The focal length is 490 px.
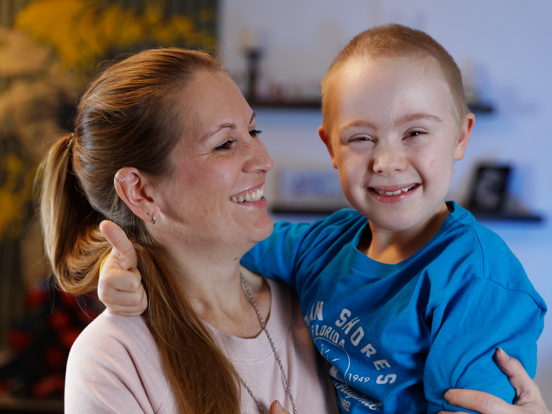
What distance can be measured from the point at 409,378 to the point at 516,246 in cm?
251

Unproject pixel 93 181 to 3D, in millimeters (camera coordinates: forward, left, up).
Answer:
(1316, 488, 68)

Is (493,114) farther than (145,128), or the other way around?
(493,114)

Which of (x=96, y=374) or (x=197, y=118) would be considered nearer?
(x=96, y=374)

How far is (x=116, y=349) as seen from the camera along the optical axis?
1064 millimetres

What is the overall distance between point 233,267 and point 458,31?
8.47 feet

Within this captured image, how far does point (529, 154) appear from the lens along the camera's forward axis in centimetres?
316

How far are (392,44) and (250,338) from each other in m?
0.79

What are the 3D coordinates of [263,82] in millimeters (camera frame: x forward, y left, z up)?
(3390, 84, 859)

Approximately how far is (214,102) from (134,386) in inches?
26.8

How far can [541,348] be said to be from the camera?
3226 millimetres

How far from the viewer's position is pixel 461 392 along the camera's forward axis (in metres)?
0.93

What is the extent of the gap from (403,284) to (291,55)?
8.43ft

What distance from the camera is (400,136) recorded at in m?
1.09

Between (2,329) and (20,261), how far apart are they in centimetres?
49

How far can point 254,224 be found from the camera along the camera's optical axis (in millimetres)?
1226

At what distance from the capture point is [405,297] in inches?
41.4

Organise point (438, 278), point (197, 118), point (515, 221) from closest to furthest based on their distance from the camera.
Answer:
1. point (438, 278)
2. point (197, 118)
3. point (515, 221)

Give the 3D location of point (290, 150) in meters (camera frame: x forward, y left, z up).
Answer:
(3.40, -0.10, 0.39)

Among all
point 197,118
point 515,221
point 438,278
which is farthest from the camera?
point 515,221

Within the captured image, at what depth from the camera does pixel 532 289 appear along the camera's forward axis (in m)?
1.01

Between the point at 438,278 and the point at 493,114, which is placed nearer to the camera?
the point at 438,278

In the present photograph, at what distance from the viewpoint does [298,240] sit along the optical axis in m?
1.45
